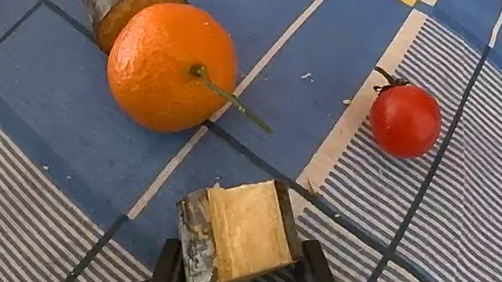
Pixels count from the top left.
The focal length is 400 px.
To pick up the small orange located at (x=171, y=42), how wide is it across?
[1] 2.4 cm
[2] 1.4 cm
[3] 0.9 cm
[4] 3.9 cm
4
Compute the depth of the small red fruit located at (x=405, y=113) in camera coordinates.
[1] 38.2 cm
[2] 12.9 cm
[3] 22.2 cm
2
